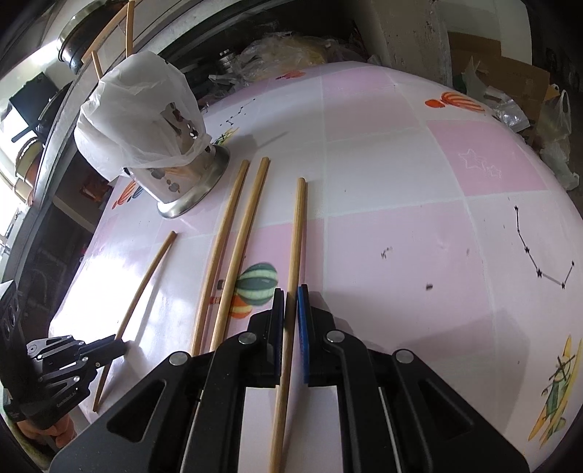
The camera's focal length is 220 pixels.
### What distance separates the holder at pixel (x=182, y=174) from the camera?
Roughly 20.8 cm.

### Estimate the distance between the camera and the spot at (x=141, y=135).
Roughly 15.1 cm.

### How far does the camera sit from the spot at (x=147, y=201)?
Roughly 30.1 cm.

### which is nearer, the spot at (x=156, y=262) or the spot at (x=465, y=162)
The spot at (x=465, y=162).

